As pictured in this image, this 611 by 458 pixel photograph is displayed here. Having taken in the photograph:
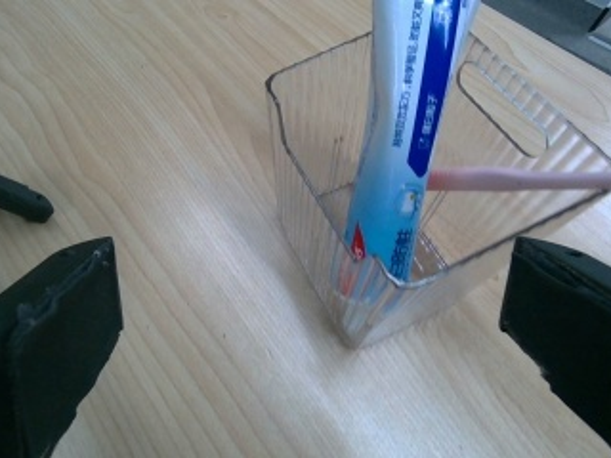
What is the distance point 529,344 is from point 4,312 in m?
0.093

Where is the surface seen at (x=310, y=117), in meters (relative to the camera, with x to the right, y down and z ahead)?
(0.002, -0.056, 0.210)

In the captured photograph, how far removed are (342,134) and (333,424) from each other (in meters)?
0.153

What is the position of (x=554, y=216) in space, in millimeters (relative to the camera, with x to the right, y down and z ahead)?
(96, -5, 168)

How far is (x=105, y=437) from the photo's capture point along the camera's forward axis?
0.651 ft

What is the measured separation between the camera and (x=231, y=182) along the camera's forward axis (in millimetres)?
279

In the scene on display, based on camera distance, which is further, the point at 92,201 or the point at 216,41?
the point at 216,41

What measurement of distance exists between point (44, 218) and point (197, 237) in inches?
3.88

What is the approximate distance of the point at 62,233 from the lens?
0.253m

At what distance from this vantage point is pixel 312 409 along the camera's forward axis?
212mm

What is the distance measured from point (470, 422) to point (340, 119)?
0.169 m

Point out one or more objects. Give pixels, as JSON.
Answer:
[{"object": "pink toothbrush", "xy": [527, 176]}, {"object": "clear plastic container", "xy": [348, 161]}]

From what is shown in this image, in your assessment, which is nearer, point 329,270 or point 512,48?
point 329,270

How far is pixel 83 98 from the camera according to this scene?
313mm

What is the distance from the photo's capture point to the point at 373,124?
18.4 cm

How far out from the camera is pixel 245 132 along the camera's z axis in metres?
0.302

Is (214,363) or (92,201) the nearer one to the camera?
(214,363)

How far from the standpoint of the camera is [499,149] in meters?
0.207
